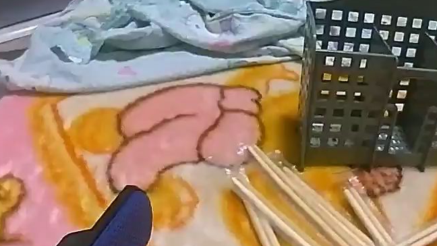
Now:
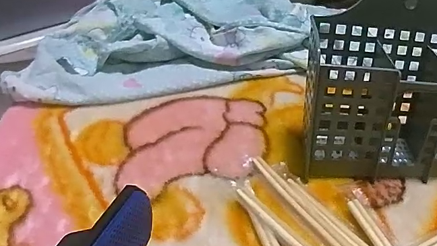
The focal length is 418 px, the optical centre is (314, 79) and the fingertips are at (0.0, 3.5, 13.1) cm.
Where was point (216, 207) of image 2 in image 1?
[210, 196]
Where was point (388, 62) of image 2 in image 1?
[385, 48]
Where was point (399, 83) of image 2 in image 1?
[396, 69]
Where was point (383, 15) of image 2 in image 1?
[380, 1]
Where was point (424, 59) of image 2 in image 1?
[421, 46]
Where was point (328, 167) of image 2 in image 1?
[324, 155]
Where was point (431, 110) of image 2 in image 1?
[429, 98]
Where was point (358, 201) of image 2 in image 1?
[354, 189]
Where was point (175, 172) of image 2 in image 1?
[169, 160]
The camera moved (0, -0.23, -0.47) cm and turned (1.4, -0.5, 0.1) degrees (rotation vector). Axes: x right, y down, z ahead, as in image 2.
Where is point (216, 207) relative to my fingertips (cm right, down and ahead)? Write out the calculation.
Same point in image 1: (210, 196)
Lens distortion: small
With the camera's turn undone = (210, 196) rotated by (-1.4, 0.5, -0.1) degrees = (213, 207)
Disparity in x = 213 − 216 = -3 px, too small to triangulate
Depth ≈ 29.7 cm
Right of the camera ≈ -7.4 cm
Down from the camera ≈ 9.6 cm
Offset = (right, down, depth) − fingertips = (-7.4, 9.6, 29.7) − (0.0, 3.5, 13.1) = (-7.4, 6.1, 16.6) cm
Between the fingers? no
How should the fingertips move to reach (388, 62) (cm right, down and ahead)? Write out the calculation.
Same point in image 1: (385, 48)
Lens distortion: small
With the camera's turn undone = (385, 48) rotated by (-1.4, 0.5, -0.1) degrees = (389, 58)
Disparity in y = 58 − 62 = -4 px, too small to triangulate
Depth ≈ 33.2 cm
Right of the camera = (x − centre x) × depth / focal length = (388 − 314) × 33.2 / 418 = 5.9 cm
Down from the camera = (y − centre y) × depth / focal length = (62 − 79) × 33.2 / 418 = -1.4 cm
Offset = (right, down, depth) − fingertips = (5.9, -1.4, 33.2) − (0.0, 3.5, 13.1) = (5.9, -4.9, 20.1) cm
Between the fingers? no
